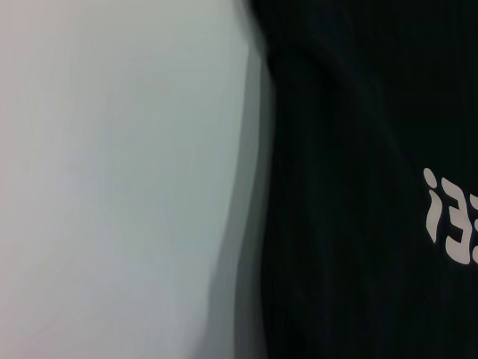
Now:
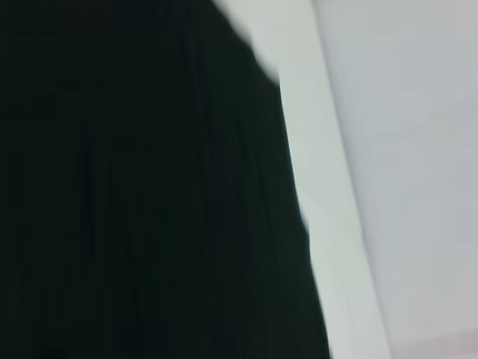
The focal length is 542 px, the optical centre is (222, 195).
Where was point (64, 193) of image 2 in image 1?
[350, 132]
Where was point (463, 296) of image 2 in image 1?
out of view
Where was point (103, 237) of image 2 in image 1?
[386, 182]
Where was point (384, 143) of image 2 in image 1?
out of view
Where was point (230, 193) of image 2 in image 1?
out of view
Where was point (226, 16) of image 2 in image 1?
out of view
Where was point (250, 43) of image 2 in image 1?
out of view
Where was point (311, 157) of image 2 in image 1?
out of view
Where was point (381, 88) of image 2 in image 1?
out of view
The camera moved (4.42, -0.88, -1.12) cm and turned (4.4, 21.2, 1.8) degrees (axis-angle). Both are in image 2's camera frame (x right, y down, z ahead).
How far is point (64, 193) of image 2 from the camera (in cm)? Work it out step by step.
Match in image 1: (350, 132)
Lens distortion: small
Corrected for the turn = (350, 132) rotated by (-4.4, -21.2, -1.8) degrees = (145, 174)
Shift in x = 145 − 64 = 81 px
Pixels from centre = 145 − 222 = -77 px
Depth = (focal length × move right − pixels from centre × move ahead) ÷ shift = (542 × 4.42 − (-77) × (-1.12)) ÷ 81 = (2395.64 − 86.24) ÷ 81 = 2309.4 ÷ 81 = 28.5 cm
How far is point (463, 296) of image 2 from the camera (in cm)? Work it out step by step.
Match in image 1: out of view, so can't triangulate
Depth ≈ 91.5 cm
